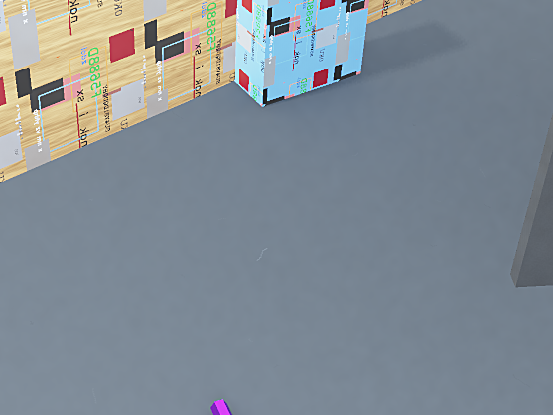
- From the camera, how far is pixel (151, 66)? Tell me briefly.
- The z-distance from the camera to pixel (151, 66) is 1.193 m.
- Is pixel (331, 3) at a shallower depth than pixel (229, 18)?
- yes
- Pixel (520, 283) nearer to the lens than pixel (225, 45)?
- yes
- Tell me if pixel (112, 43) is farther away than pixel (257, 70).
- yes
